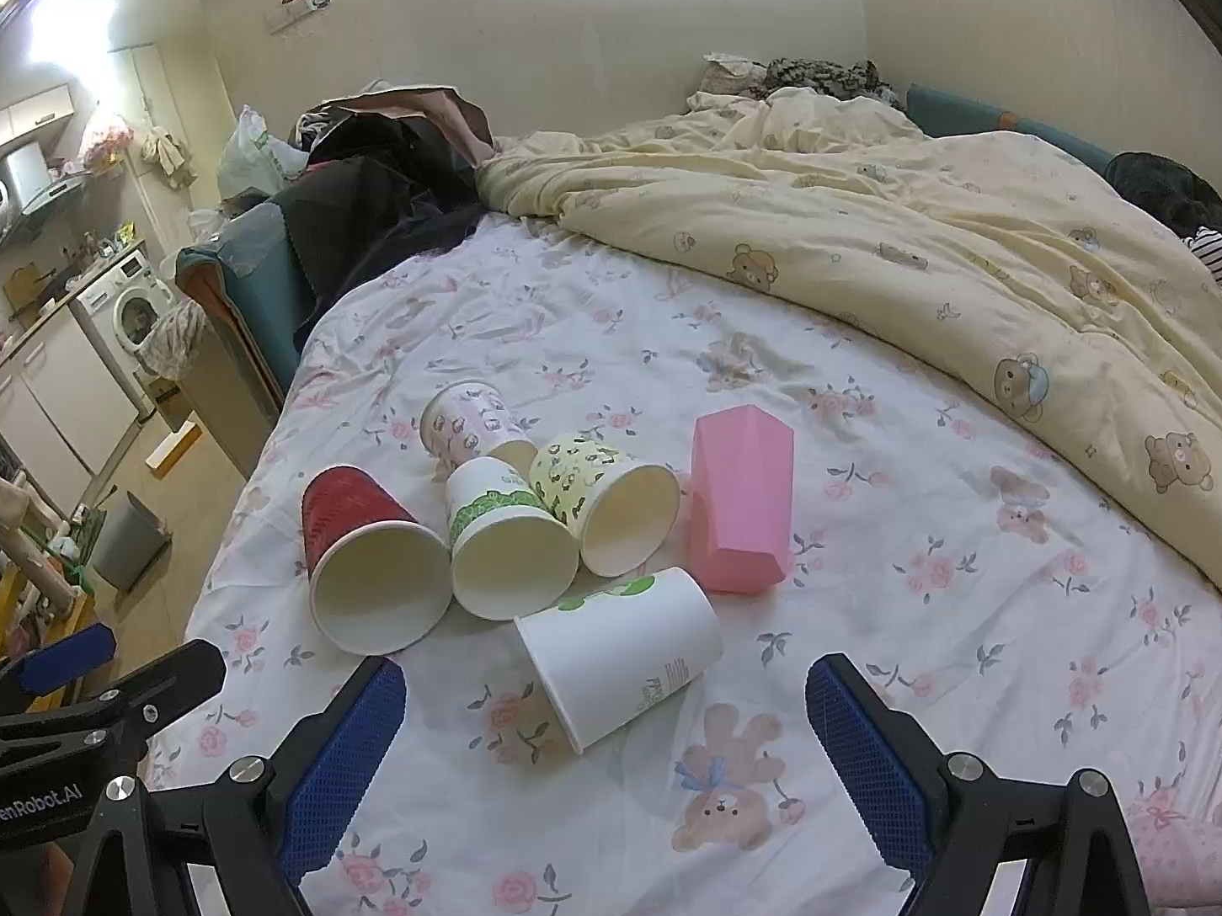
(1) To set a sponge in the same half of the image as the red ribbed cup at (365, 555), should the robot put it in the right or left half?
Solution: Left.
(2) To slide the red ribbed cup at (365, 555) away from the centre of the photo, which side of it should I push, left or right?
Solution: Right.
